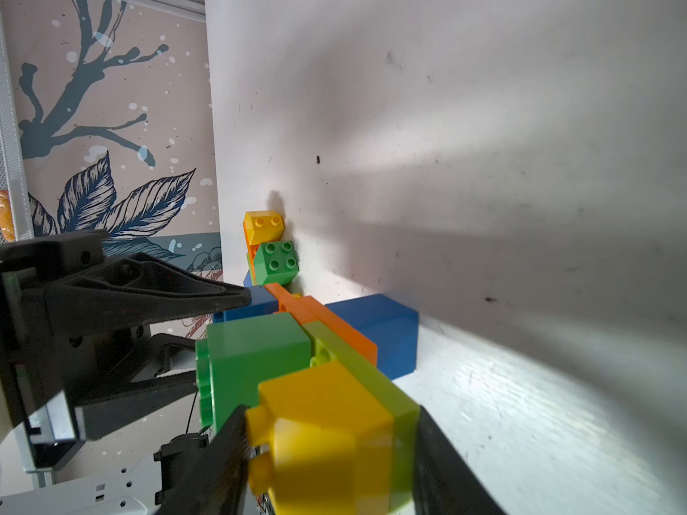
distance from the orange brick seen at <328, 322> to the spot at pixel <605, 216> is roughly 9.6 centimeters
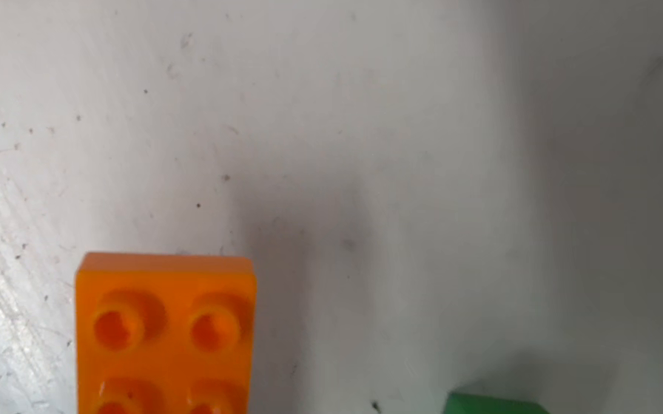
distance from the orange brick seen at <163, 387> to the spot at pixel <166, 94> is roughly 7.2 centimeters
